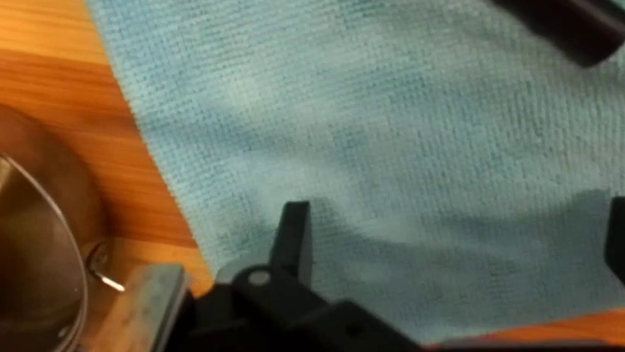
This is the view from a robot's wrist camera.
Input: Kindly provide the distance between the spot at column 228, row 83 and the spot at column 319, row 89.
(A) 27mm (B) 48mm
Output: A
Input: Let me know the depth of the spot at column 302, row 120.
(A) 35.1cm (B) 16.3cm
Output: B
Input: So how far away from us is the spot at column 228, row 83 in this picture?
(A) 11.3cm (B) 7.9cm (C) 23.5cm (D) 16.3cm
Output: D
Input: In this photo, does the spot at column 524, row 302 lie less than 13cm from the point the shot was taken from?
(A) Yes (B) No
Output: B
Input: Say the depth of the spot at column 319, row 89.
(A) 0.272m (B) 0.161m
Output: B
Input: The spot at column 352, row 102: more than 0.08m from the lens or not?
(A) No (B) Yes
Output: B
